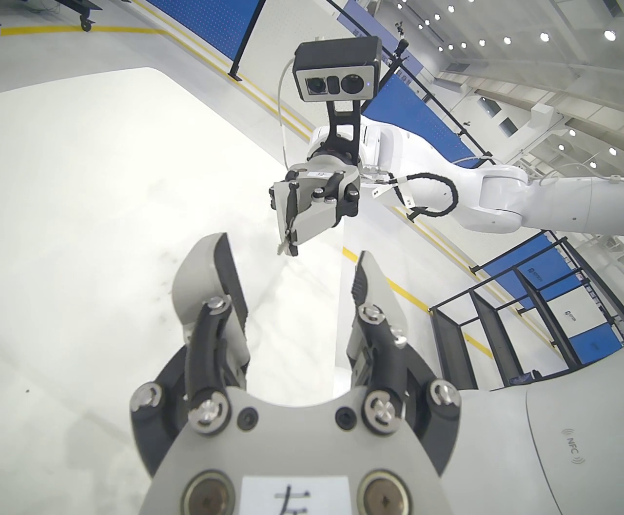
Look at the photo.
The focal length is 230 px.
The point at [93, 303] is 0 mm above the tabletop.
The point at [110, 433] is 0 mm above the tabletop.
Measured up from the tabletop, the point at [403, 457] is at 229 mm.
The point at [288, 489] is 214 mm above the tabletop.
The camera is 272 mm above the tabletop.
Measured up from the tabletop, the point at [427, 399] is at 230 mm.
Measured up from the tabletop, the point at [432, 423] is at 229 mm.
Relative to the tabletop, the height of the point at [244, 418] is 203 mm.
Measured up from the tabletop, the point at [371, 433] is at 225 mm.
